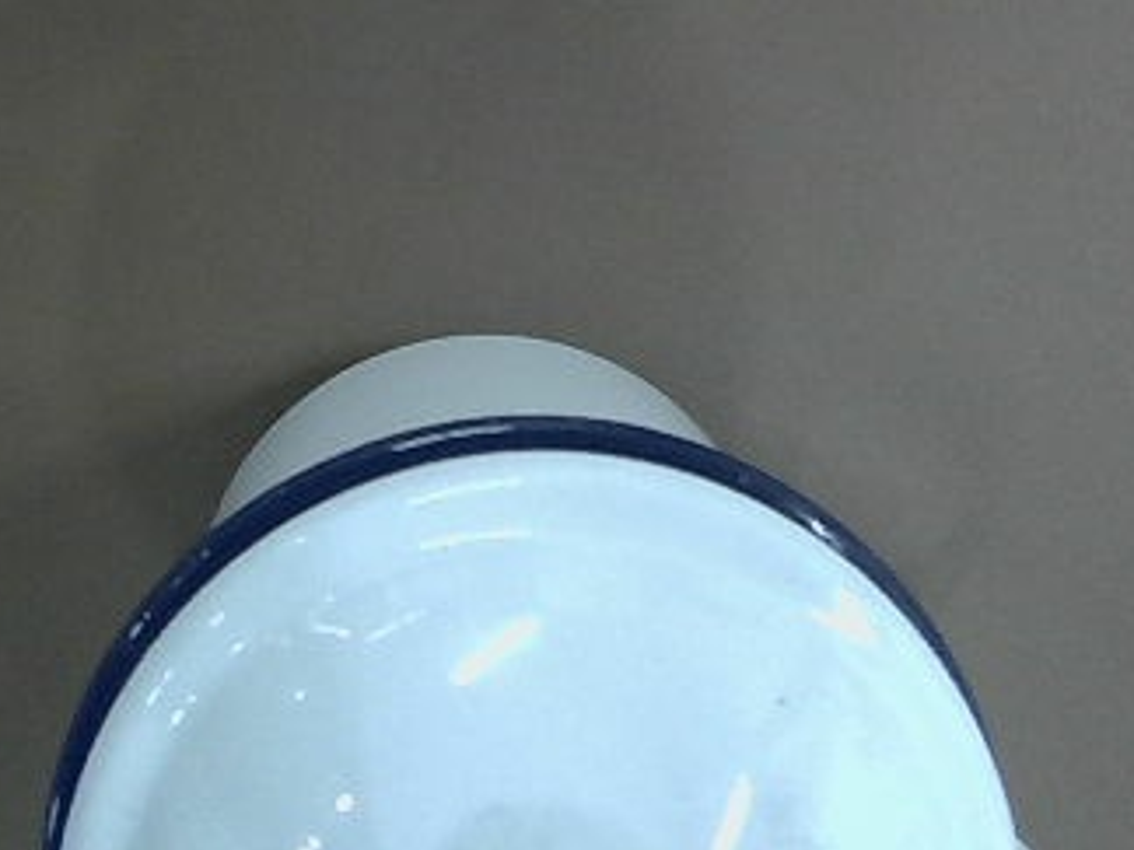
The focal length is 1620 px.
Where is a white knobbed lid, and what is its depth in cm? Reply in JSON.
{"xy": [519, 743], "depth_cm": 16.9}
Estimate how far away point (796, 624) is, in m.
0.178
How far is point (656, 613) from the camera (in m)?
0.175
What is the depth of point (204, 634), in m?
0.179
